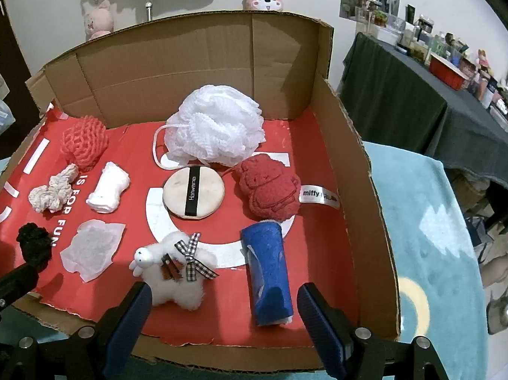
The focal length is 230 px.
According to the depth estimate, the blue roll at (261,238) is sixteen centimetres from the camera.
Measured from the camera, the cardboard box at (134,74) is twenty-two centimetres away.
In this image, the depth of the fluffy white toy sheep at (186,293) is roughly fifteen centimetres.
